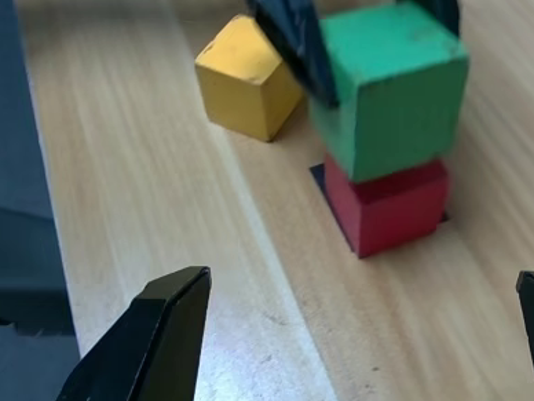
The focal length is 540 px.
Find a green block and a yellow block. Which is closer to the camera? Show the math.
Green block: at (401, 65), depth ≈ 16.3 cm
Yellow block: at (251, 93), depth ≈ 25.2 cm
Depths: 16.3 < 25.2
Answer: green block
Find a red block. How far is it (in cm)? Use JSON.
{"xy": [386, 212], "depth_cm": 21.8}
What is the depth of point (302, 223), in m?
0.251
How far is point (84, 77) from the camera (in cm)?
30.8
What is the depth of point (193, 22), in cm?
33.2
